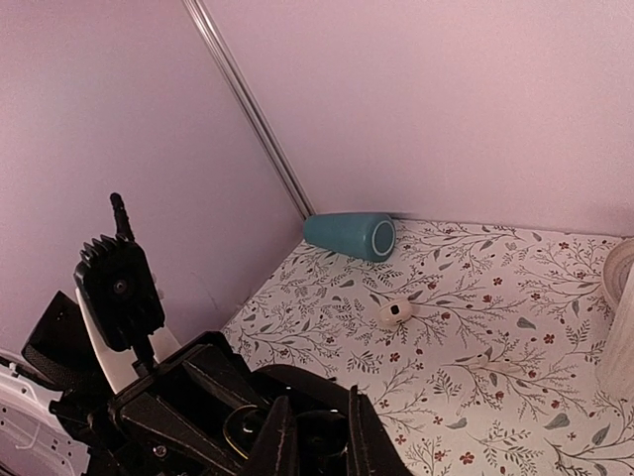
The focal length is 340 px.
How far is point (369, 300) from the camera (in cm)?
60.6
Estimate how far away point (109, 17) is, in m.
0.510
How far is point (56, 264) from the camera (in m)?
0.508
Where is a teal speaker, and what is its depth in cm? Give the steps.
Location: (360, 235)
Edges: (348, 255), (350, 213)
Apparent size = sqrt((350 - 348)**2 + (255 - 213)**2) = 42 px
Physical size ~ 8.4 cm
Depth = focal length * physical size / apparent size = 340 * 8.4 / 42 = 68.0 cm
